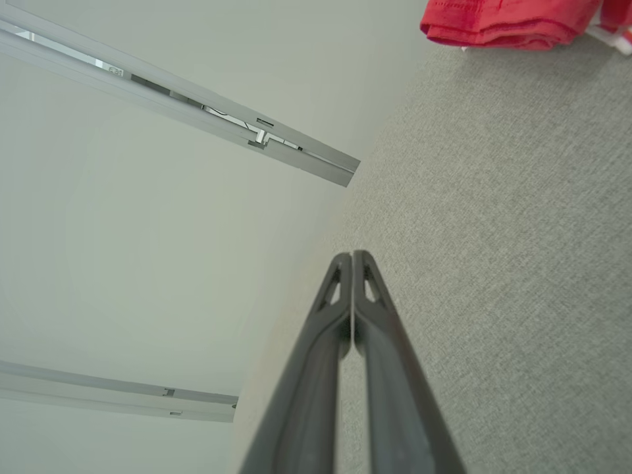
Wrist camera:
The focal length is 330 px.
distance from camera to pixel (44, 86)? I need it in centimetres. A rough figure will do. 63 cm
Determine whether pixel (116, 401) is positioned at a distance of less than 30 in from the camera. No
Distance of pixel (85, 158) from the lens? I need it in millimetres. 714 mm
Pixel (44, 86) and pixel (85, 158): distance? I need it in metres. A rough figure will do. 0.15 m
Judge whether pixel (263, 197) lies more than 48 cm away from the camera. Yes
